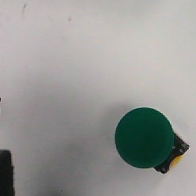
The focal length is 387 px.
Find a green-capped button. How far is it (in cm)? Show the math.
Pixel: (145, 138)
Endpoints: (145, 107), (145, 168)
Span in pixels = 168 - 107 = 61 px
Real span ~ 3.8 cm
Depth = focal length * real span / span in pixels = 387 * 3.8 / 61 = 24.1 cm
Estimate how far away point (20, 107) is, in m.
0.356
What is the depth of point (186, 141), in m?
0.311
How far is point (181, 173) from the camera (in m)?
0.306
